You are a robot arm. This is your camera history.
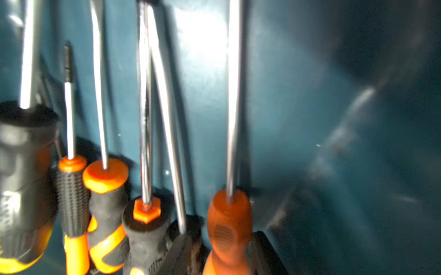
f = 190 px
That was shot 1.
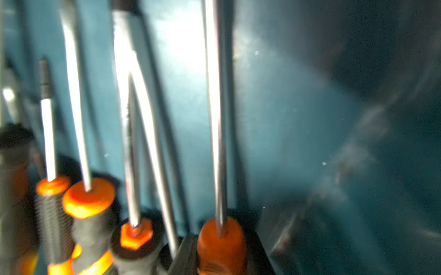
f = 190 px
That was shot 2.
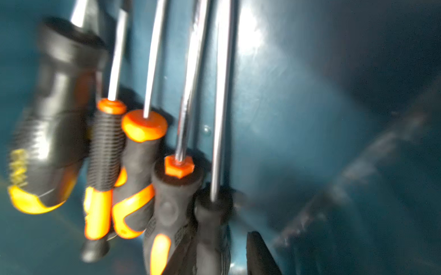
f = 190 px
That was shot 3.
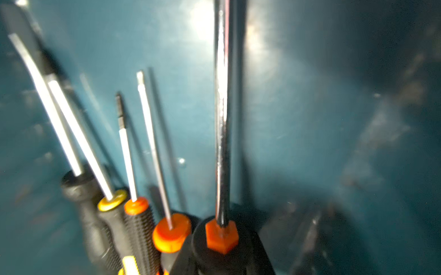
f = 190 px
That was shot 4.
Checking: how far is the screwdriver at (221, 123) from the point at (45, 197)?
distance from the screwdriver at (221, 123) to the point at (45, 197) is roughly 0.113 m
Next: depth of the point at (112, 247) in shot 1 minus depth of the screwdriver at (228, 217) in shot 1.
The distance from the camera to the point at (112, 247) in shot 1 minus the distance to the screwdriver at (228, 217) in shot 1 comes out to 0.022 m.
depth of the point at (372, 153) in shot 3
Judging by eye, the point at (372, 153) in shot 3 is 0.083 m from the camera.
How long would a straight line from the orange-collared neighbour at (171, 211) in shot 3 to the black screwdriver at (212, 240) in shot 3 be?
The orange-collared neighbour at (171, 211) in shot 3 and the black screwdriver at (212, 240) in shot 3 sit about 0.028 m from each other.
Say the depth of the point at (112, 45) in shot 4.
The picture puts the point at (112, 45) in shot 4 at a depth of 0.074 m.
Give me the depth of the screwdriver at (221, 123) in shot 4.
The distance between the lens and the screwdriver at (221, 123) in shot 4 is 0.066 m.
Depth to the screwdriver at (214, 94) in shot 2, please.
The picture puts the screwdriver at (214, 94) in shot 2 at a depth of 0.061 m.
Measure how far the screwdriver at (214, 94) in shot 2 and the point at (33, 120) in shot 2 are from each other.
The actual distance between the screwdriver at (214, 94) in shot 2 and the point at (33, 120) in shot 2 is close to 0.084 m.
